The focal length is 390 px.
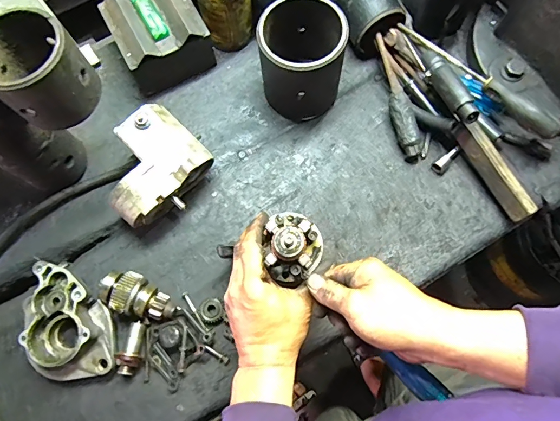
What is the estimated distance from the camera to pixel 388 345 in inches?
12.74

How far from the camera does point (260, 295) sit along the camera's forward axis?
0.378m

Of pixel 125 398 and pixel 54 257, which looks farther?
pixel 54 257

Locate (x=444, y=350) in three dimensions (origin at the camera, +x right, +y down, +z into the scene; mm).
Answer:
(131, 111, 309)

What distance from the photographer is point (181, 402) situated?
1.597 feet

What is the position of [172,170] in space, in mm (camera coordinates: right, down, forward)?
(-134, -50, 482)

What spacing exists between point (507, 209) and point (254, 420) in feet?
1.344

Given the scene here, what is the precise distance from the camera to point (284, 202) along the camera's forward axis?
0.547 m

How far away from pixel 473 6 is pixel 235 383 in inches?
26.57

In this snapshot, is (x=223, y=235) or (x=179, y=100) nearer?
(x=223, y=235)

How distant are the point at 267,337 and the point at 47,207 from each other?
1.211 feet

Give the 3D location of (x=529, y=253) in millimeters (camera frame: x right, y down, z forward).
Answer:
(647, 110, 1003)

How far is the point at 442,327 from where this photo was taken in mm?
317

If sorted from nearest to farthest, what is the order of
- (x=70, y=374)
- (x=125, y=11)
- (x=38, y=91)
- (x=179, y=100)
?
1. (x=38, y=91)
2. (x=70, y=374)
3. (x=125, y=11)
4. (x=179, y=100)

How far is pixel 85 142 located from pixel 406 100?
0.470 meters

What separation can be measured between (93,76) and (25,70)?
0.079 meters

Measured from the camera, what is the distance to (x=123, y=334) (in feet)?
1.689

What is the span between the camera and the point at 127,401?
1.617 ft

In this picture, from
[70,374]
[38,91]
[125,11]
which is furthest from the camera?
[125,11]

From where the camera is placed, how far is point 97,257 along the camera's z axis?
21.11 inches

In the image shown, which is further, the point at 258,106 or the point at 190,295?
the point at 258,106

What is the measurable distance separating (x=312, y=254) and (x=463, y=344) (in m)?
0.164

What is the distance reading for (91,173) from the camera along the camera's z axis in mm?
555
